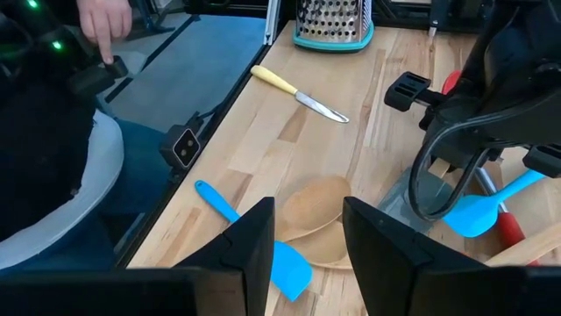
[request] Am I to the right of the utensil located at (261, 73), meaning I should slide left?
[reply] Yes.
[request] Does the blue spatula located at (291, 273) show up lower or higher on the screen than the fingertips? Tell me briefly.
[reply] The blue spatula located at (291, 273) is lower in the image.
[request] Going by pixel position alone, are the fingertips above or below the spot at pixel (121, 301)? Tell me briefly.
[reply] The fingertips appear above the spot at pixel (121, 301) in the photo.
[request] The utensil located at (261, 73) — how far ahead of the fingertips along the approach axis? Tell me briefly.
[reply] Roughly 44.2 centimetres.
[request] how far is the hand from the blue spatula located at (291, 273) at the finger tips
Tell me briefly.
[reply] Around 20.1 centimetres to the blue spatula located at (291, 273).
